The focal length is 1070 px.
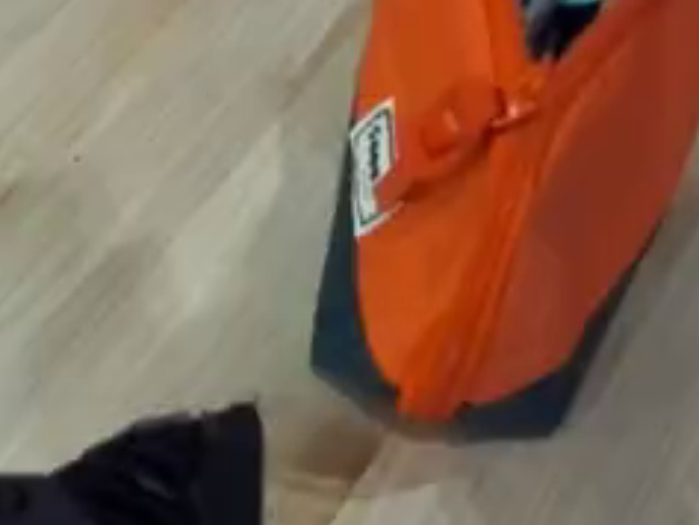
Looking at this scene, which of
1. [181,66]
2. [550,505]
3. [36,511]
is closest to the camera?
[36,511]

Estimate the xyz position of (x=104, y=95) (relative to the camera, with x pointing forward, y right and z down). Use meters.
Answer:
(0.368, -0.084, -0.057)

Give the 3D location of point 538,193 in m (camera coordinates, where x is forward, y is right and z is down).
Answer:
(0.259, 0.044, -0.016)

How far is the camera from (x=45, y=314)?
32.2cm

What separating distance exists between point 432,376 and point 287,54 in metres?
0.153

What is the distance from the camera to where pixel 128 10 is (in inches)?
15.34

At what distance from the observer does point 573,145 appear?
264 millimetres

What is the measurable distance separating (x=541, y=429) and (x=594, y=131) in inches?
3.62

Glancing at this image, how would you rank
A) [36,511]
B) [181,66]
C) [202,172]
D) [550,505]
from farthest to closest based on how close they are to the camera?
[181,66], [202,172], [550,505], [36,511]

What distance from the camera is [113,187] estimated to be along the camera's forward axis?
349mm

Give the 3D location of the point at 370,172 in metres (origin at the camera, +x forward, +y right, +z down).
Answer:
(0.311, 0.006, -0.025)

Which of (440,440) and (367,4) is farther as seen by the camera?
(367,4)

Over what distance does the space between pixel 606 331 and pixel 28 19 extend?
0.226 metres

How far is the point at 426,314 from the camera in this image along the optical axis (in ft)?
0.906

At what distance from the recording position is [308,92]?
1.239 feet

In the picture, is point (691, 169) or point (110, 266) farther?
point (691, 169)

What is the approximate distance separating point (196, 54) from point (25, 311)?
11.5 cm

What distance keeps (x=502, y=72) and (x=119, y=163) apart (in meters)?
0.145

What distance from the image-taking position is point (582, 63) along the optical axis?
0.871ft

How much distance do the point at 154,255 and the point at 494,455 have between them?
121 mm

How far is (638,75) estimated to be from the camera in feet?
0.924

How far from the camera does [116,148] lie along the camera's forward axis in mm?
357
